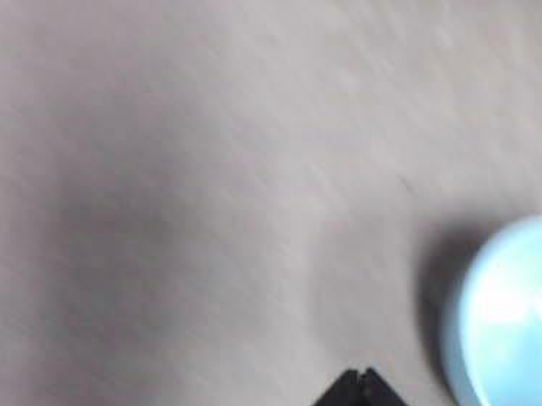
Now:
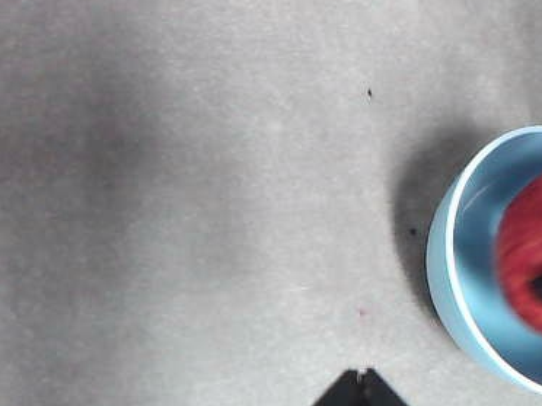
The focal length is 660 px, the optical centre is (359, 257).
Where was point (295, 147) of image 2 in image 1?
[330, 223]
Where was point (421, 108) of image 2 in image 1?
[447, 198]
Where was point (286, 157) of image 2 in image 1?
[321, 231]
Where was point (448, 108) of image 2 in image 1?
[472, 200]
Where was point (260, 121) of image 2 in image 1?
[301, 198]
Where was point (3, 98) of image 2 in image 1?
[87, 160]
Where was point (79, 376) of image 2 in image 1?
out of view
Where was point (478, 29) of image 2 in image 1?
[505, 134]
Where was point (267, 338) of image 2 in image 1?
[287, 391]
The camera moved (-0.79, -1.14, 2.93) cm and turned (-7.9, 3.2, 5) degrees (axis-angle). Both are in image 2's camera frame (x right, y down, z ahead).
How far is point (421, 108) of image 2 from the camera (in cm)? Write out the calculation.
In image 1: (447, 198)
Lens distortion: small
Without the rotation = (447, 198) rotated by (7.9, -3.2, -5) degrees = (402, 99)
Disparity in x = 402 − 421 = -19 px
Pixels from centre = 402 − 359 = 43 px
Depth = (focal length × move right − pixels from centre × move ahead) ÷ disparity = (660 × (-0.79) − 43 × 2.93) ÷ (-19) = (-521.4 − 125.99) ÷ (-19) = -647.39 ÷ (-19) = 34.1 cm
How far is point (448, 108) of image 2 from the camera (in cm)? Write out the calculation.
In image 1: (472, 200)
Lens distortion: small
Without the rotation = (472, 200) rotated by (7.9, -3.2, -5) degrees = (427, 99)
Disparity in x = 427 − 448 = -21 px
Pixels from centre = 427 − 359 = 68 px
Depth = (focal length × move right − pixels from centre × move ahead) ÷ disparity = (660 × (-0.79) − 68 × 2.93) ÷ (-21) = (-521.4 − 199.24) ÷ (-21) = -720.64 ÷ (-21) = 34.3 cm
